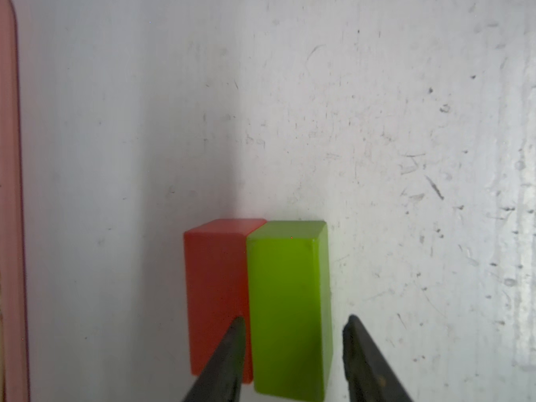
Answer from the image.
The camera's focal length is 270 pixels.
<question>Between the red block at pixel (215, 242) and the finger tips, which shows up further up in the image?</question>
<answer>the red block at pixel (215, 242)</answer>
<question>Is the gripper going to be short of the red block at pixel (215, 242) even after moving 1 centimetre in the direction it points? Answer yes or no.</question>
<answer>yes</answer>
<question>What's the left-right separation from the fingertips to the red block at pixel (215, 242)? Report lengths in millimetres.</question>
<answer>33 millimetres left</answer>
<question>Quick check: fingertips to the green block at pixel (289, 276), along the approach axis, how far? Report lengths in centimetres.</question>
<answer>approx. 1.4 centimetres</answer>
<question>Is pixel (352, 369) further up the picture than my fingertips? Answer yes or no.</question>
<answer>no</answer>
